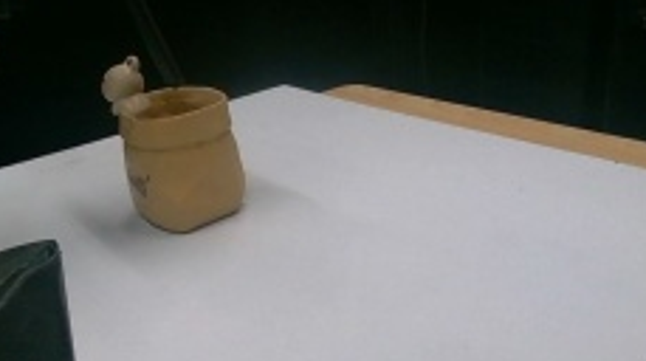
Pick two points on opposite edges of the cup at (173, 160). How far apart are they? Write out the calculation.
True size ≈ 7.0 cm
Endpoints: (128, 171), (235, 146)
Apparent size = √((235 − 128)² + (171 − 146)²) = 110 px
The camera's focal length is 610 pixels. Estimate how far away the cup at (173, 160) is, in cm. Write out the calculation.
Depth = focal length × true size / apparent size = 610 × 7.0 / 110 = 38.8 cm
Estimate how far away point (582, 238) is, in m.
0.343
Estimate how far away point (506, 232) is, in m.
0.356
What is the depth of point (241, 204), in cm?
42.4
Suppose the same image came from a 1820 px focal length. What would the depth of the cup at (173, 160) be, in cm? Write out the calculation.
Depth = focal length × true size / apparent size = 1820 × 7.0 / 110 = 115.8 cm
